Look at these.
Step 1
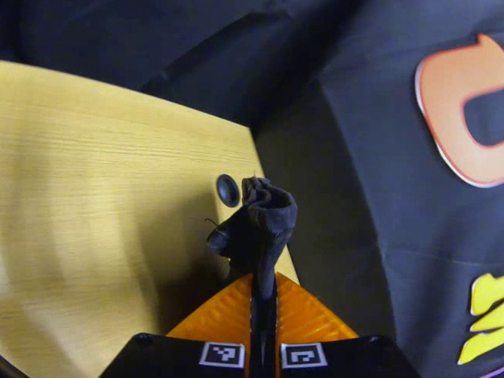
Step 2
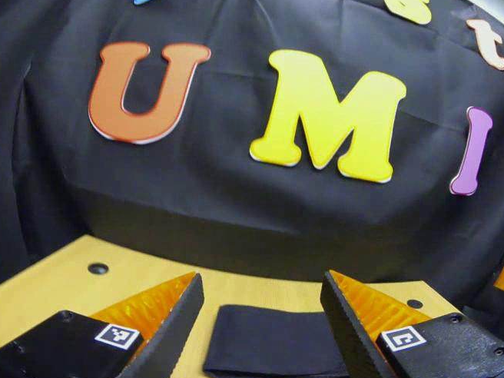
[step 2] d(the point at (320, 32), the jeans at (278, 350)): 74.8 centimeters
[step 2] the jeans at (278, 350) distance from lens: 34.9 centimeters
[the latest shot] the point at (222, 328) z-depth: 39.5 centimeters
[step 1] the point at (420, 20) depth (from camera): 26.8 centimeters
